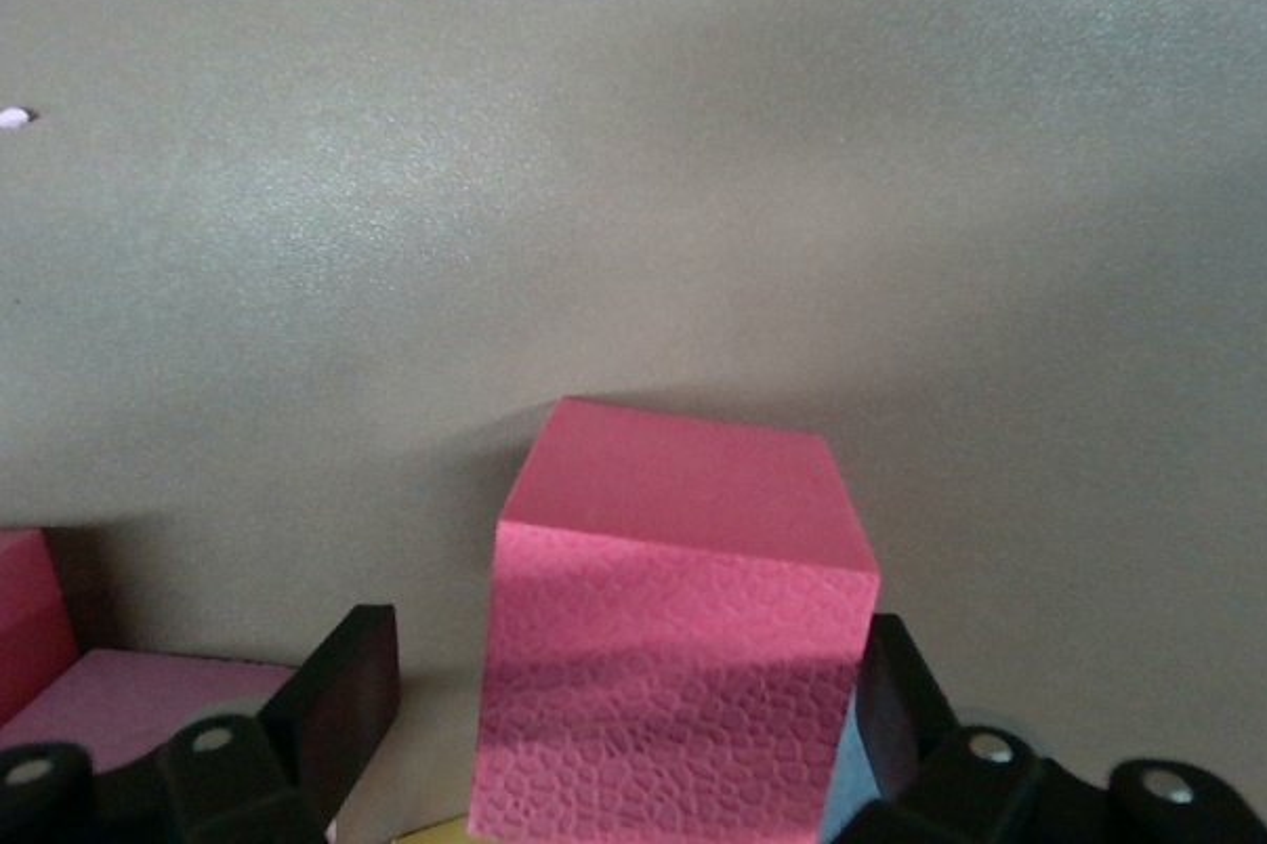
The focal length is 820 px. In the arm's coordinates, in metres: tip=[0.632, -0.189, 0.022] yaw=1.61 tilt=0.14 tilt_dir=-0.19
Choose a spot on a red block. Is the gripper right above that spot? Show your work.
Red block: pixel (673, 656)
Going straight down, the gripper lands at: (627, 656)
Error right in the image ≈ 0.011 m
Error up in the image ≈ 0.022 m
Image right, in the arm's axes = (cos(yaw), sin(yaw)) = (cos(1.61), sin(1.61)) = (-0.039, 0.999)
Image up, in the arm's axes = (-sin(yaw), cos(yaw)) = (-0.999, -0.039)
Move = error right · image right + error up · image up = 0.011 · (-0.039, 0.999) + 0.022 · (-0.999, -0.039) = (-0.022, 0.010) m
Goal = tip + move = (0.632, -0.189) + (-0.022, 0.010) = (0.610, -0.179) m
Distance to move = √((-0.022)² + 0.010²) = 0.024 m
Lined up (within 0.02 m)? 0.024 ≥ 0.02, so no
